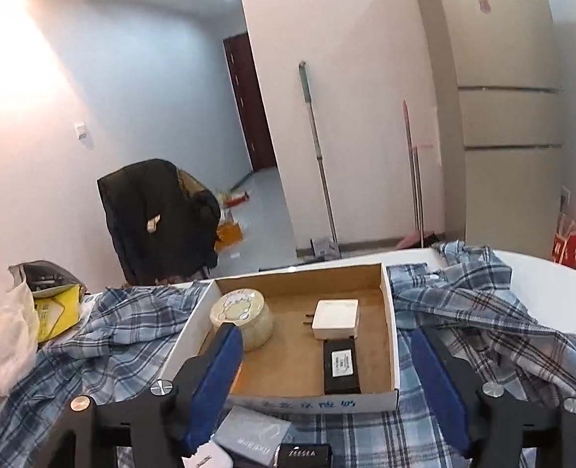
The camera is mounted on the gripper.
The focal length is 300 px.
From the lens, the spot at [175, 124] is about 279.5 centimeters away.
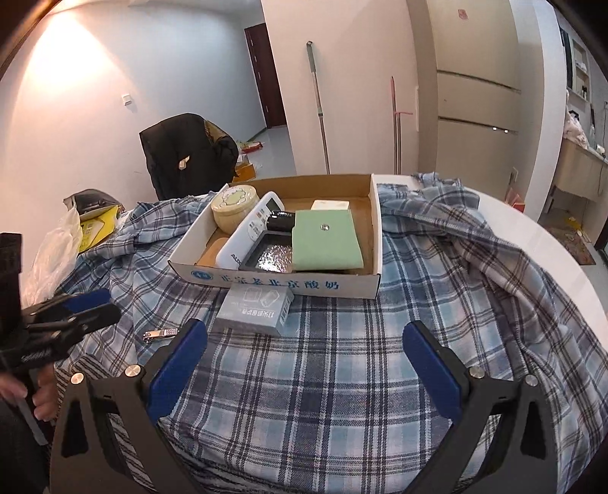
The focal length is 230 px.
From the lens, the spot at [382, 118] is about 131.5 centimeters away.
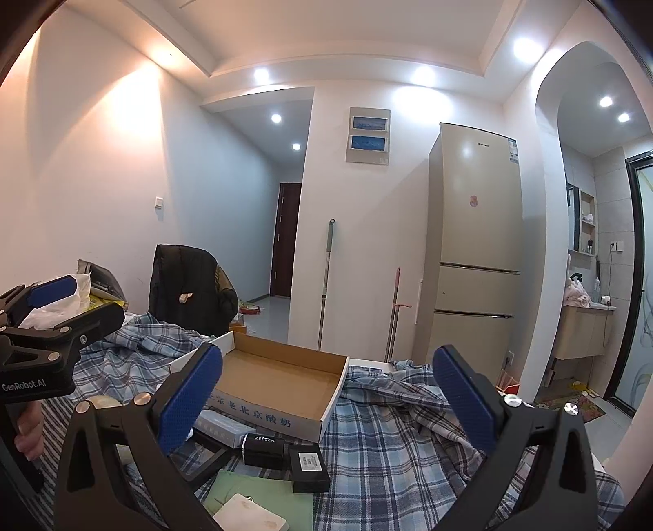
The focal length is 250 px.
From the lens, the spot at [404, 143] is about 165.8 centimeters away.
